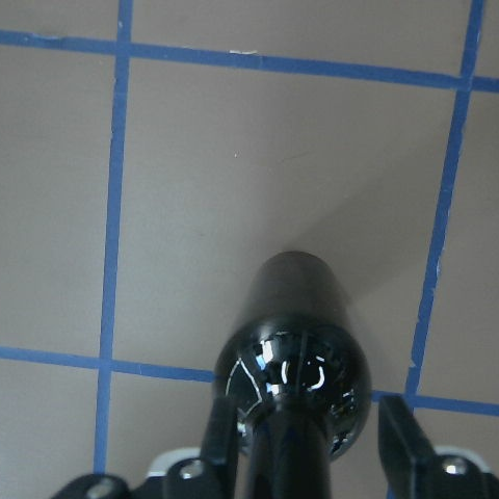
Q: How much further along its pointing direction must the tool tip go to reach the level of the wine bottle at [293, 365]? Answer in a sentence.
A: The remaining forward travel before the fingers are even with the wine bottle at [293, 365] is 34 mm.
